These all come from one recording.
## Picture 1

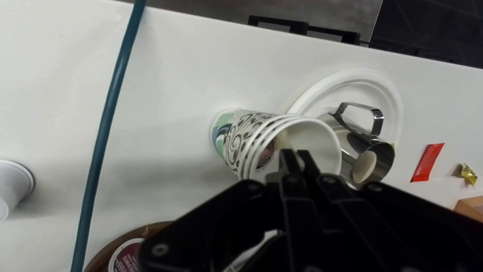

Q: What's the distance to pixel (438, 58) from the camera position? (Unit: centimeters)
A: 162.5
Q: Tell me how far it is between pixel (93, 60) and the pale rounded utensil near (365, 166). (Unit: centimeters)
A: 28.4
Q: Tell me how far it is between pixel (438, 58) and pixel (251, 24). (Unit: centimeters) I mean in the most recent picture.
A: 154.4
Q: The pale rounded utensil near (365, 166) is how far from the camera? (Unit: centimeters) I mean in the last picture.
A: 28.9
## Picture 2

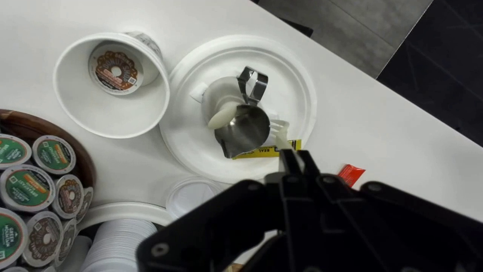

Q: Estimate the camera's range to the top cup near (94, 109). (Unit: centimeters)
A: 26.0
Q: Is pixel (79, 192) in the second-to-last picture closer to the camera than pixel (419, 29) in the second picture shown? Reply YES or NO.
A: YES
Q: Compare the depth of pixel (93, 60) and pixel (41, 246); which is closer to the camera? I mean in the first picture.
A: pixel (93, 60)
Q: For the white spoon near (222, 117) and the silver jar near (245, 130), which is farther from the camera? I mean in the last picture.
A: silver jar
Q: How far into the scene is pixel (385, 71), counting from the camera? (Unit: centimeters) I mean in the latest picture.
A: 137.6
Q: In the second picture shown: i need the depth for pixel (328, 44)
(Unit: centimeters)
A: 126.0
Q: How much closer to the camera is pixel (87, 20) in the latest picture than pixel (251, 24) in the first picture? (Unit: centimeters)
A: 27.4
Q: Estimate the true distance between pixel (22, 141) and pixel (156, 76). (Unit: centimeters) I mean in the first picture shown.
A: 13.8
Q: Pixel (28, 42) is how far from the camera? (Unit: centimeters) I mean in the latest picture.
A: 31.4
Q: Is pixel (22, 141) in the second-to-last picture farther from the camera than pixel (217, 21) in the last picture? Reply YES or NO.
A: NO
